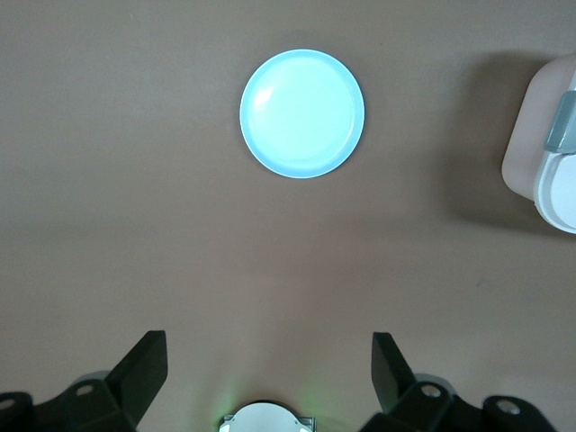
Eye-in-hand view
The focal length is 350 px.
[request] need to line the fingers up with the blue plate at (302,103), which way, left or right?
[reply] right
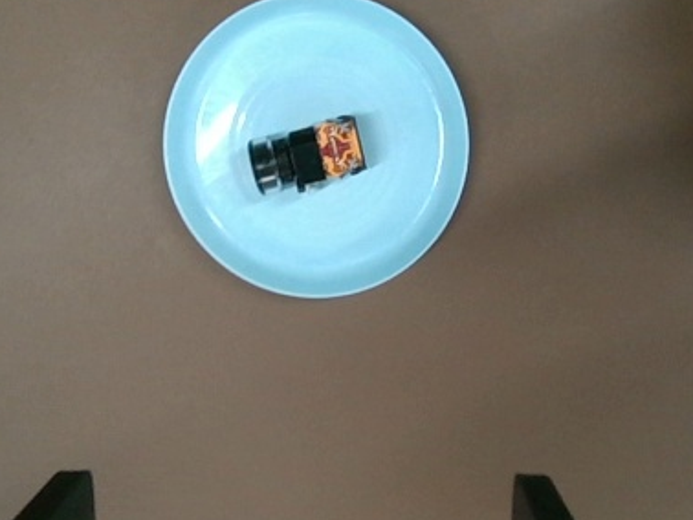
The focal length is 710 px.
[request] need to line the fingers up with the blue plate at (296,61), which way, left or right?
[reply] left
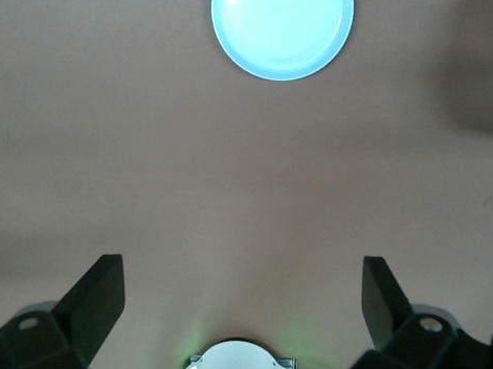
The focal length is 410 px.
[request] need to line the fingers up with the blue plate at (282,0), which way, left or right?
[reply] right
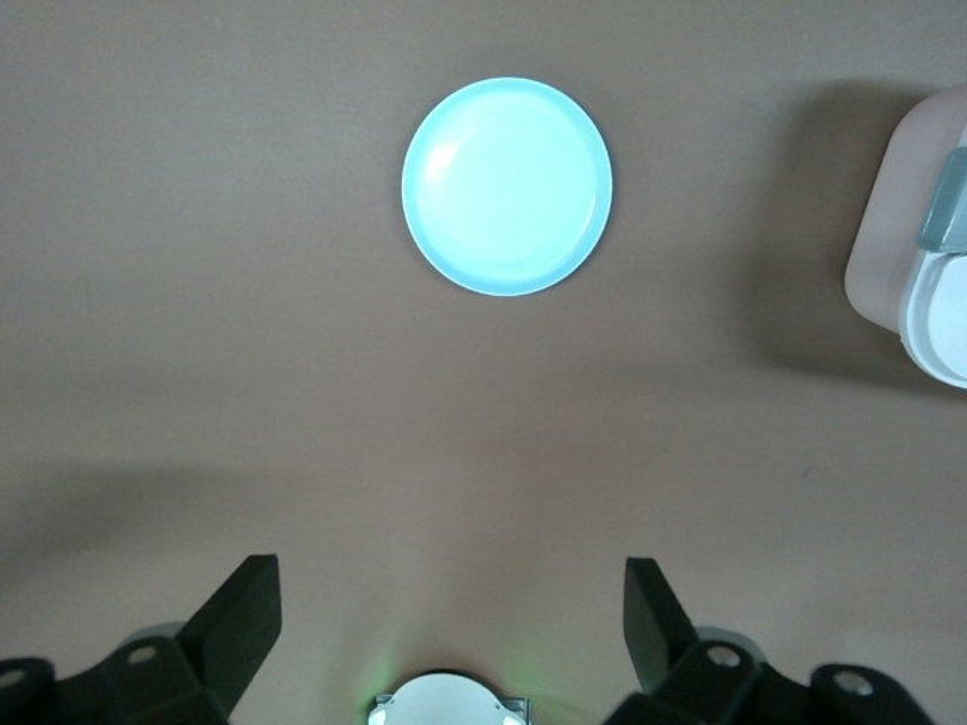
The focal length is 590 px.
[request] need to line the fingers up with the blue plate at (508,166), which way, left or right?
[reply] right
